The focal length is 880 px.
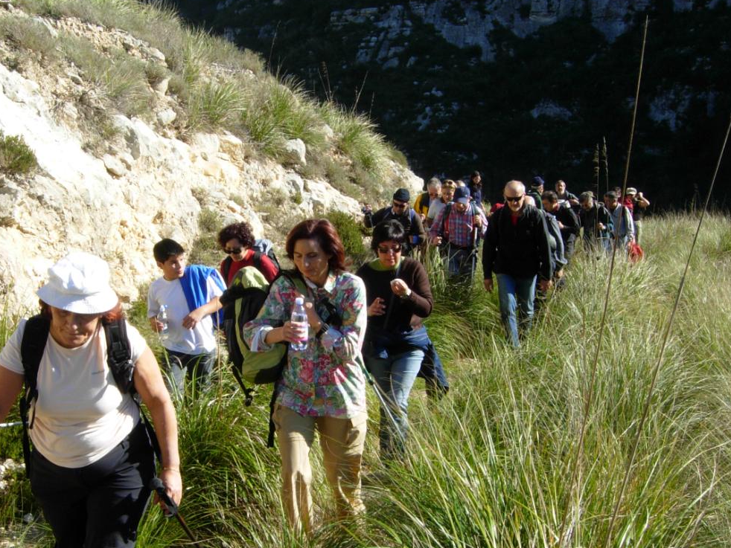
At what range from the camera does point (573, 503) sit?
3002 millimetres

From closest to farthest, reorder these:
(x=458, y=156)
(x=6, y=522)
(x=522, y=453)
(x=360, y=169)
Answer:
1. (x=522, y=453)
2. (x=6, y=522)
3. (x=360, y=169)
4. (x=458, y=156)

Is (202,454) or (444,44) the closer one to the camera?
(202,454)

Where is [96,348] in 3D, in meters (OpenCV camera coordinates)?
(-1.08, 0.30, 3.42)

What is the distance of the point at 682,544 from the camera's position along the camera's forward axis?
125 inches

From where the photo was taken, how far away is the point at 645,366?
5637 mm

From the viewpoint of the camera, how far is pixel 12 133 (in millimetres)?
9968

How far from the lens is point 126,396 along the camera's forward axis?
358cm

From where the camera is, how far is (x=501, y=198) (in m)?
40.6

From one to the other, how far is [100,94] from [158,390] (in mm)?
9385

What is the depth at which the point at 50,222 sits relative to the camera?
9.75 meters

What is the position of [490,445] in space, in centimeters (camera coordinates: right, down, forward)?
(51, 71, 363)

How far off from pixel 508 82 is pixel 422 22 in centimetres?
811

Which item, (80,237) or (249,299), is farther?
(80,237)

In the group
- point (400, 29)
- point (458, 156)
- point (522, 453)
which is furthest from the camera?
point (400, 29)

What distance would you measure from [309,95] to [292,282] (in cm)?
1616

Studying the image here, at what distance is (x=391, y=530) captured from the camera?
3227 millimetres

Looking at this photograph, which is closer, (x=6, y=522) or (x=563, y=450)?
(x=563, y=450)

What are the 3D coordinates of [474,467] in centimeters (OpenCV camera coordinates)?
(45, 81, 367)

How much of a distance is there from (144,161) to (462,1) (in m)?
53.4

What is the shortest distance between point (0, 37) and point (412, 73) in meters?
47.9

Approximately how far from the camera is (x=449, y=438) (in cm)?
391

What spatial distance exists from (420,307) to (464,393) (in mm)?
674
